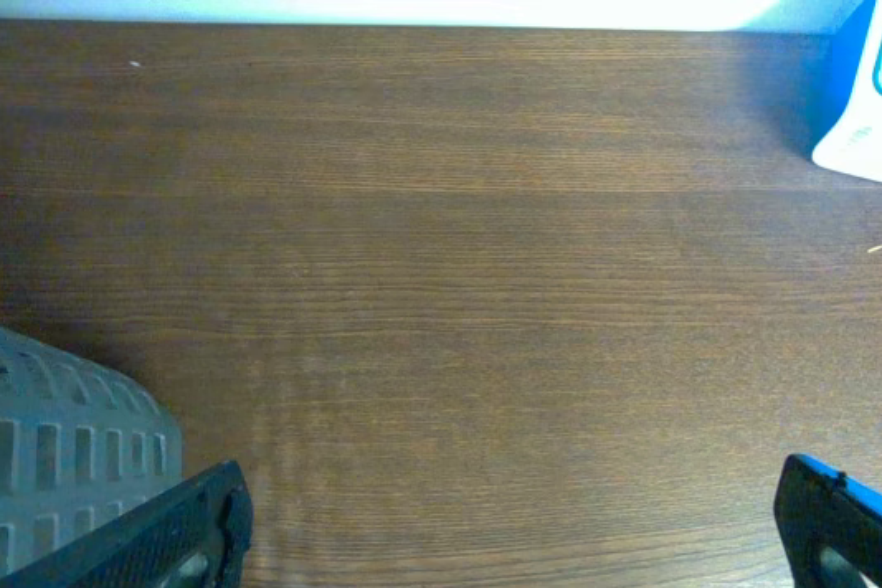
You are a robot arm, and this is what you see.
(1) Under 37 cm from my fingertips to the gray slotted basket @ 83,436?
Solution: Yes
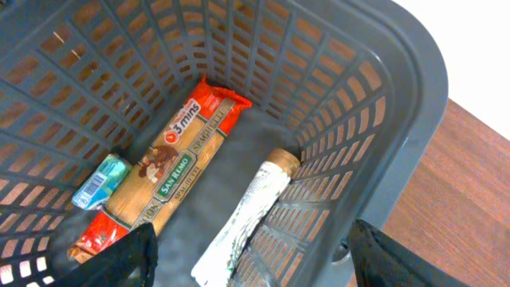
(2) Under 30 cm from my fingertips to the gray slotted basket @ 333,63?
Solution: Yes
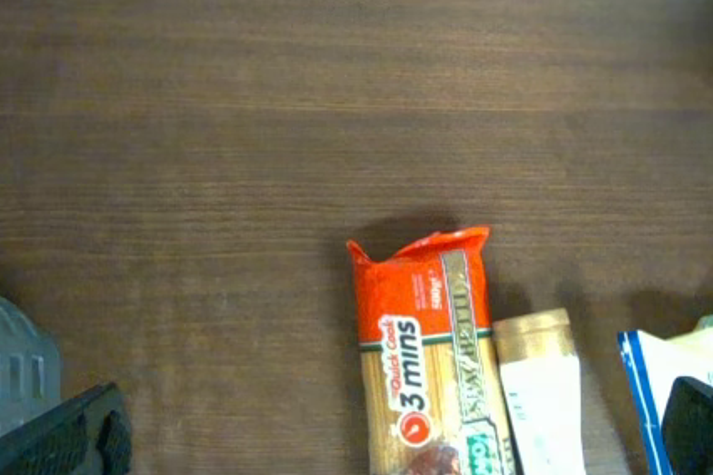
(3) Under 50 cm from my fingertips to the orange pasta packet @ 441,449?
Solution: Yes
